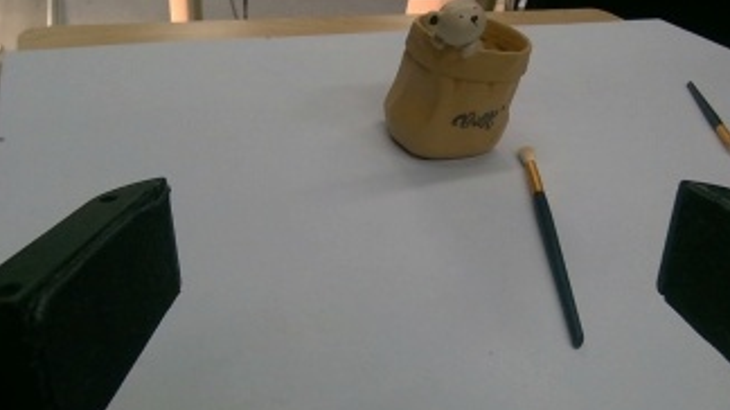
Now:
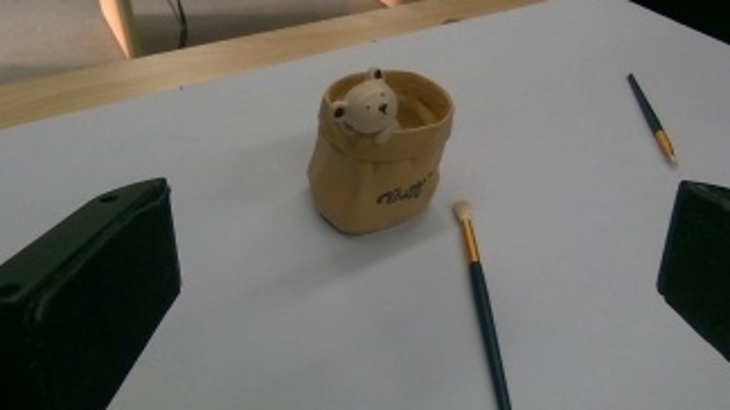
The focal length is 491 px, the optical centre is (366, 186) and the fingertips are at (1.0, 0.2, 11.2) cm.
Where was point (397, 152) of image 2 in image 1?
[478, 72]
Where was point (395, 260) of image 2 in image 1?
[462, 183]
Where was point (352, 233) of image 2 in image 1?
[423, 156]
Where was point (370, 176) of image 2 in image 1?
[450, 93]
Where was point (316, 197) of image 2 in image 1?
[391, 123]
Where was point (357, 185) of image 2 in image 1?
[436, 101]
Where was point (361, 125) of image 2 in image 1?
[452, 35]
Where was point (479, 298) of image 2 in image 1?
[543, 220]
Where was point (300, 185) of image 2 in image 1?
[375, 118]
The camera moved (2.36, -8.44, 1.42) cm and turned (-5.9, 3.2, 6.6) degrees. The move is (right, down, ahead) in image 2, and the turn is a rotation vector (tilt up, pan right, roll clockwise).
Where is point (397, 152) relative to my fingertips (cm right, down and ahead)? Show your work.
Same point in image 1: (478, 72)
Lens distortion: small
Without the rotation = (478, 72) rotated by (5.9, -3.2, -6.6) degrees = (436, 8)
Parallax in y = 8 - 152 = -144 px
Pixels from centre = 8 - 186 = -178 px
Depth = (focal length × move down - pixels from centre × move ahead) / parallax = (491 × (-8.44) - (-178) × 1.42) / (-144) = (-4144.04 - (-252.76)) / (-144) = -3891.28 / (-144) = 27.0 cm
Right of the camera = (x - centre x) × depth / focal length = (397 - 366) × 27.0 / 491 = 1.7 cm
Down from the camera = (y - centre y) × depth / focal length = (152 - 186) × 27.0 / 491 = -1.9 cm
Offset = (right, down, depth) - fingertips = (1.7, -1.9, 27.0) - (1.0, 0.2, 11.2) = (0.7, -2.1, 15.8) cm
Between the fingers? no
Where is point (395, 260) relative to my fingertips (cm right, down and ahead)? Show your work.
Same point in image 1: (462, 183)
Lens distortion: small
Without the rotation = (462, 183) rotated by (5.9, -3.2, -6.6) degrees = (431, 123)
Parallax in y = 123 - 260 = -137 px
Pixels from centre = 123 - 186 = -63 px
Depth = (focal length × move down - pixels from centre × move ahead) / parallax = (491 × (-8.44) - (-63) × 1.42) / (-137) = (-4144.04 - (-89.46)) / (-137) = -4054.58 / (-137) = 29.6 cm
Right of the camera = (x - centre x) × depth / focal length = (395 - 366) × 29.6 / 491 = 1.7 cm
Down from the camera = (y - centre y) × depth / focal length = (260 - 186) × 29.6 / 491 = 4.5 cm
Offset = (right, down, depth) - fingertips = (1.7, 4.5, 29.6) - (1.0, 0.2, 11.2) = (0.7, 4.3, 18.4) cm
Between the fingers? no
